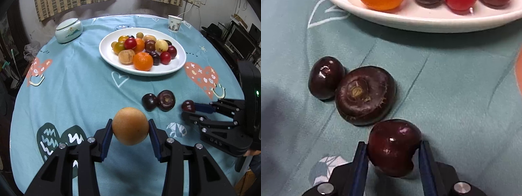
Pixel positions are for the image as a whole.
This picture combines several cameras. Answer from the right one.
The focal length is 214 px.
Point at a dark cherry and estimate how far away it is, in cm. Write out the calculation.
Pixel: (394, 147)
Endpoints: (384, 174), (400, 119)
Size in the image = √((400 - 384)² + (174 - 119)²) = 57 px
True size ≈ 3.1 cm
Distance from the camera = focal length · true size / size in the image = 214 · 3.1 / 57 = 11.6 cm
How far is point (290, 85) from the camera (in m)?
0.17
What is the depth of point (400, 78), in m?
0.16
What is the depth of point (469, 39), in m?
0.17
